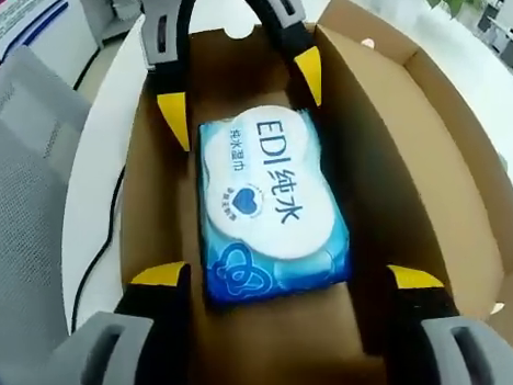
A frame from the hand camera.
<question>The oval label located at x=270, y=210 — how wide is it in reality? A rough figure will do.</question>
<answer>It's about 3 inches across.</answer>
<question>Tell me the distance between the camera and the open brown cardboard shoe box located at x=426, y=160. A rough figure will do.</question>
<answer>5 inches or so.</answer>
